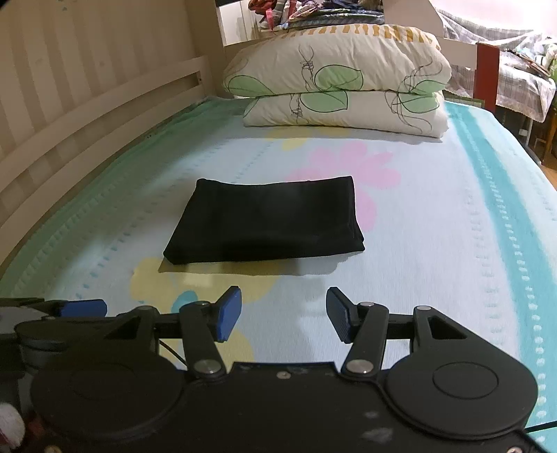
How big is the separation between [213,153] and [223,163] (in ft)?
0.309

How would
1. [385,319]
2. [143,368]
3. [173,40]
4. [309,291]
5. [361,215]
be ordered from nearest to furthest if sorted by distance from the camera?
[143,368], [385,319], [309,291], [361,215], [173,40]

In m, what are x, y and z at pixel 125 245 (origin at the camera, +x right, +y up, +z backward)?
(-0.337, -0.024, -0.463)

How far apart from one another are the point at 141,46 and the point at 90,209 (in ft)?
2.583

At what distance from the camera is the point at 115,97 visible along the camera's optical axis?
728mm

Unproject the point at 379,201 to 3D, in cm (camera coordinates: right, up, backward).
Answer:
(17.4, 6.1, -45.9)

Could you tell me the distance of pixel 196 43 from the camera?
3.469 feet

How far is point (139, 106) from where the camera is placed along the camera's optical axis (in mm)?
853

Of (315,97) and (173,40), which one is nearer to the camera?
(315,97)

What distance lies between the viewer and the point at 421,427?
1.37 inches

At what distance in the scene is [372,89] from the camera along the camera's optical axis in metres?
0.638

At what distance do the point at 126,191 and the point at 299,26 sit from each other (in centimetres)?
149.8

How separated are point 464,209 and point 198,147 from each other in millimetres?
772

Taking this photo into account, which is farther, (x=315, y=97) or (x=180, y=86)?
(x=180, y=86)

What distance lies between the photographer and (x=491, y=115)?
2.383 feet

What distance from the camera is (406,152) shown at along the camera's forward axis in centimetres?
58.3

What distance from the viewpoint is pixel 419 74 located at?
0.543 m
